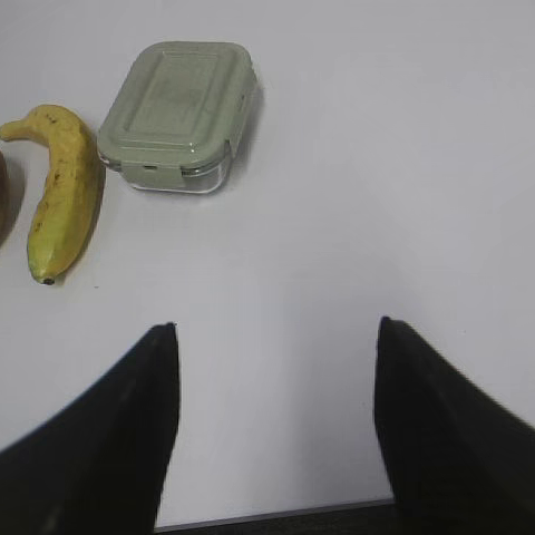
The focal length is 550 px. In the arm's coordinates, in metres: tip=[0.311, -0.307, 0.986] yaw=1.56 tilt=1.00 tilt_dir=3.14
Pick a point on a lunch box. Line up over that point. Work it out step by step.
Lunch box: at (181, 112)
Spot straight below the gripper: (279, 509)
Error right in the image: about -0.070 m
Error up in the image: about 0.271 m
Image right, in the arm's axes = (cos(yaw), sin(yaw)) = (cos(1.56), sin(1.56)) = (0.011, 1.000)
Image up, in the arm's axes = (-sin(yaw), cos(yaw)) = (-1.000, 0.011)
Move = error right * image right + error up * image up = -0.070 * (0.011, 1.000) + 0.271 * (-1.000, 0.011) = (-0.272, -0.067) m
New position = tip + move = (0.311, -0.307) + (-0.272, -0.067) = (0.039, -0.374) m
Length of the move = sqrt((-0.272)^2 + (-0.067)^2) = 0.280 m
Lined up to begin with (within 0.02 m)? 0.280 >= 0.02, so no
